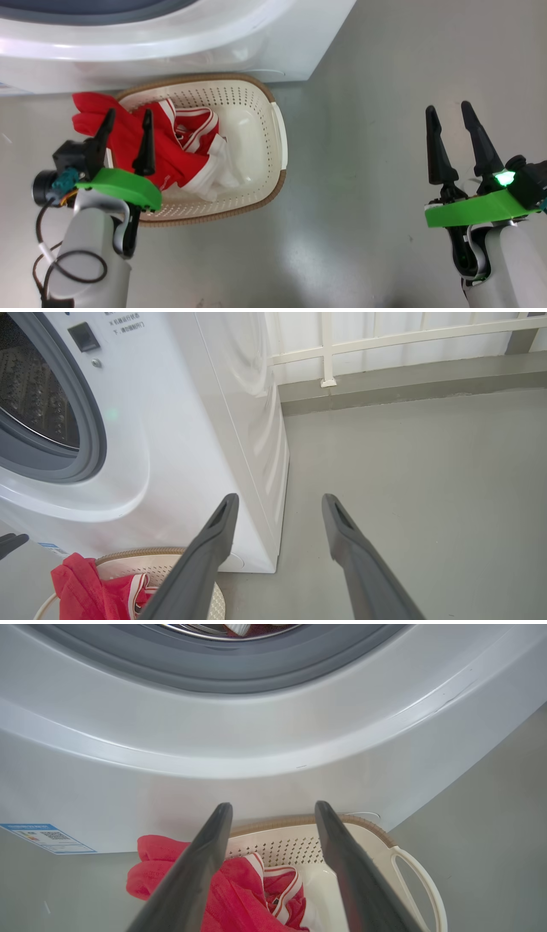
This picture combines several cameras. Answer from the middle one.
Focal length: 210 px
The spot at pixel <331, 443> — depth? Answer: 29.6 inches or so.
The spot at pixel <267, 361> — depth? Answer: 18.5 inches or so.
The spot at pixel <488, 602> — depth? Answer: 12.6 inches or so.
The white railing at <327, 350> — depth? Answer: 35.3 inches or so.
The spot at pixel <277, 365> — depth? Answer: 40.0 inches or so.
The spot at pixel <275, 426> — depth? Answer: 20.6 inches or so.
